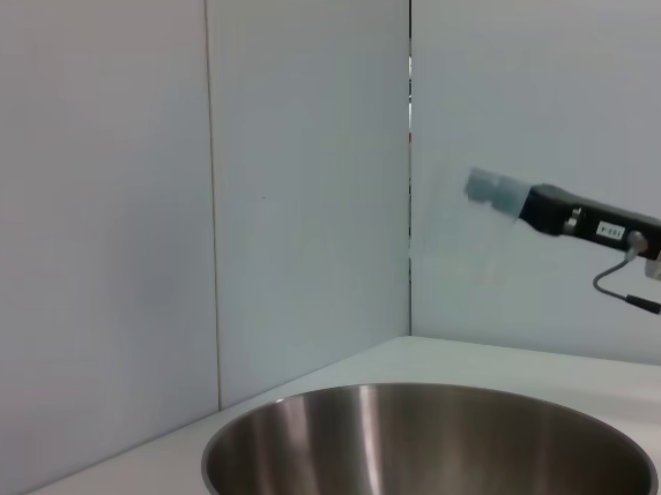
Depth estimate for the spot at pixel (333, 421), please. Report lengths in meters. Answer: 0.456 meters
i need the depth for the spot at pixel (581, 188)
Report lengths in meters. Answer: 0.874 meters
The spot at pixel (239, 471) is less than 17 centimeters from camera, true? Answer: No
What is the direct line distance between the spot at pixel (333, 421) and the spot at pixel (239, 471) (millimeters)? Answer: 85 millimeters
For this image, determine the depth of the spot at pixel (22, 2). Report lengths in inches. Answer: 19.5 inches
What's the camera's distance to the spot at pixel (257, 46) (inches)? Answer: 27.8 inches
